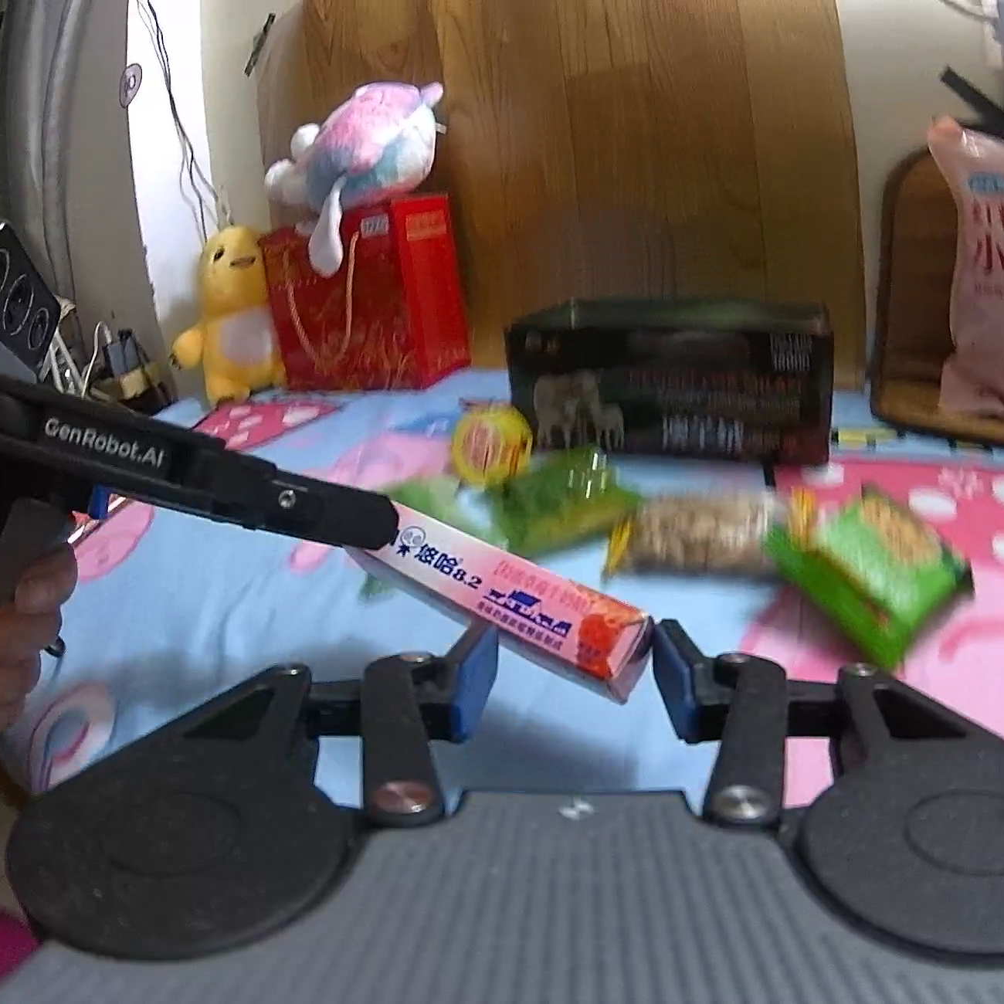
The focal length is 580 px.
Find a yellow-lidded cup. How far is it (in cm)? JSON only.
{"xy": [492, 442], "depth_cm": 32.4}
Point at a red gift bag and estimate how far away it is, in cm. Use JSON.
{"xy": [362, 300], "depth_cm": 52.7}
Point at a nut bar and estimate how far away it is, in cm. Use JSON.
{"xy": [703, 534], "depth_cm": 24.0}
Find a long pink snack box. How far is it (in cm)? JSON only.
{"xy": [510, 588], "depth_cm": 14.4}
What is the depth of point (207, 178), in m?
0.667
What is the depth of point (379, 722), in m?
0.072
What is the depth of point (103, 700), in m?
0.189
